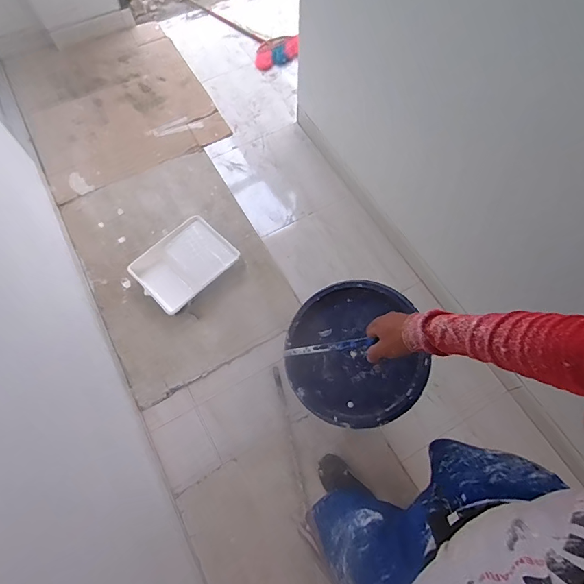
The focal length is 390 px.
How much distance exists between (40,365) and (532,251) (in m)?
1.320

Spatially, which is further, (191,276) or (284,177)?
(284,177)

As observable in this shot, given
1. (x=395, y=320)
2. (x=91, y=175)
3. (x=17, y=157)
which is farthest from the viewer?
(x=91, y=175)

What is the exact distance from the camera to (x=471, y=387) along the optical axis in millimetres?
1327

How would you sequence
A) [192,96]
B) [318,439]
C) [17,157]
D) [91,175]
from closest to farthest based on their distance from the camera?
[318,439] < [17,157] < [91,175] < [192,96]

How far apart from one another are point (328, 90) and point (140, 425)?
138.9cm

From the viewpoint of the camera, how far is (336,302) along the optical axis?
2.857 feet

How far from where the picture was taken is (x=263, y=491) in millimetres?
1217

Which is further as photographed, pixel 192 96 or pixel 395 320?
pixel 192 96

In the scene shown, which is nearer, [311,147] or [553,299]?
[553,299]

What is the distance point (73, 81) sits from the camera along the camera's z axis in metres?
1.999

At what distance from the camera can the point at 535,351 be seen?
43.4 cm

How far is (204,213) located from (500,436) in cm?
140.0

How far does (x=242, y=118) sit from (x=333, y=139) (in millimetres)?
531

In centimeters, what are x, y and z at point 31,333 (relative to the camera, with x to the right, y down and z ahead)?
(-65.9, 10.5, 98.5)

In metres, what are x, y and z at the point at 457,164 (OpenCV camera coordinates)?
(0.501, -0.385, 1.177)

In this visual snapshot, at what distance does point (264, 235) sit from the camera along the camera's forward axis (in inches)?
63.98

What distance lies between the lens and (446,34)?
0.966 metres

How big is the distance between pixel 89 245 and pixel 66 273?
0.725ft

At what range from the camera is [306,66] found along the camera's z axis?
155.6 centimetres

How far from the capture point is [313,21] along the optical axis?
1.388 m

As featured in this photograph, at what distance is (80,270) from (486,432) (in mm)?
1599

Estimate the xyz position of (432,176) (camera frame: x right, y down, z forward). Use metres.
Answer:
(0.473, -0.390, 1.312)
